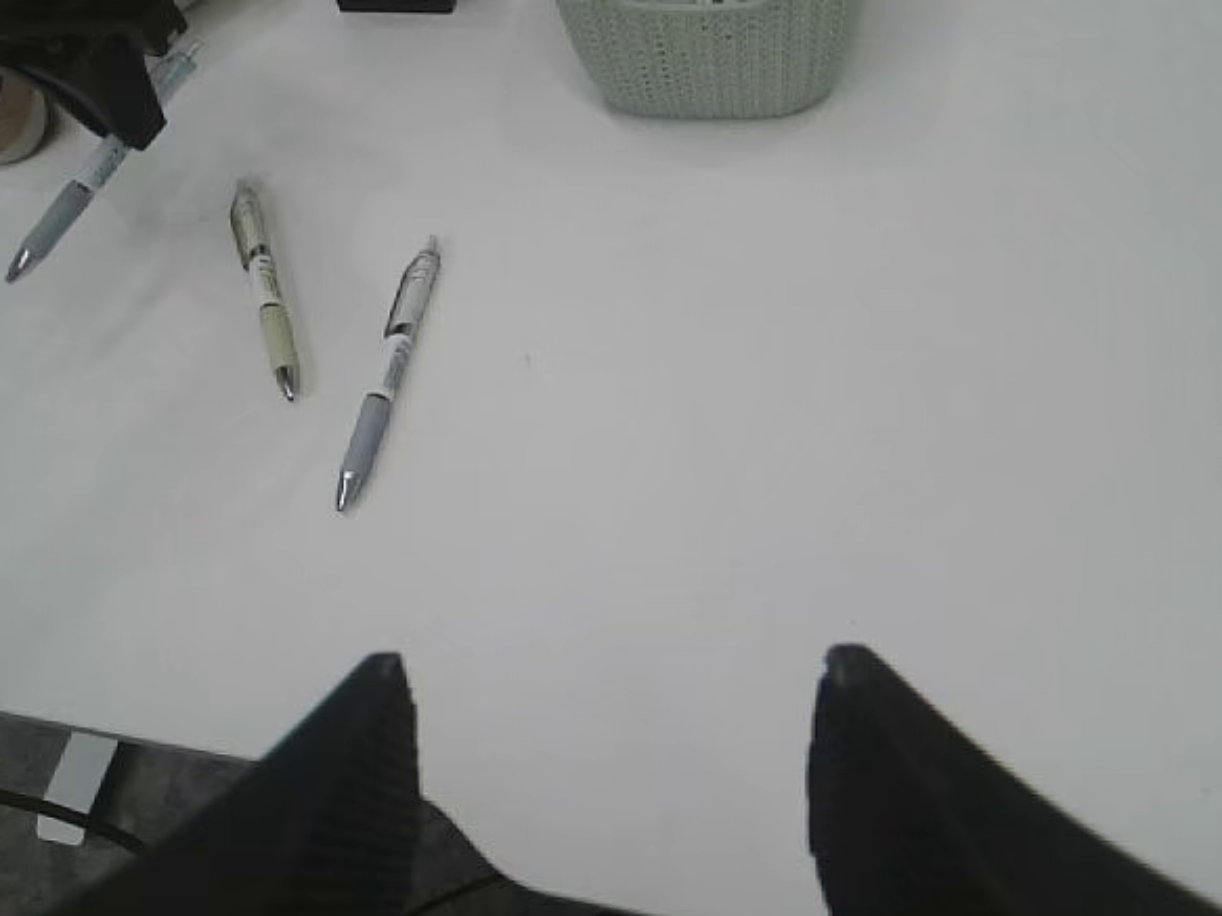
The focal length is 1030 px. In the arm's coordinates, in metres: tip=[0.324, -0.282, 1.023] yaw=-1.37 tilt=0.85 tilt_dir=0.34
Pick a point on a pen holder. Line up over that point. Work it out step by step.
Pen holder: at (661, 57)
Going straight down, the gripper lands at: (708, 830)
Gap right in the picture ≈ -0.004 m
Gap up in the picture ≈ 0.340 m
Picture right, in the arm's axes = (cos(yaw), sin(yaw)) = (cos(-1.37), sin(-1.37)) = (0.199, -0.980)
Picture up, in the arm's axes = (-sin(yaw), cos(yaw)) = (0.980, 0.199)
Move = gap right * picture right + gap up * picture up = -0.004 * (0.199, -0.980) + 0.340 * (0.980, 0.199) = (0.332, 0.072) m
Target = tip + move = (0.324, -0.282) + (0.332, 0.072) = (0.656, -0.210) m
Length of the move = sqrt(0.332^2 + 0.072^2) = 0.340 m
Lined up before moving (within 0.02 m)? 0.340 >= 0.02, so no
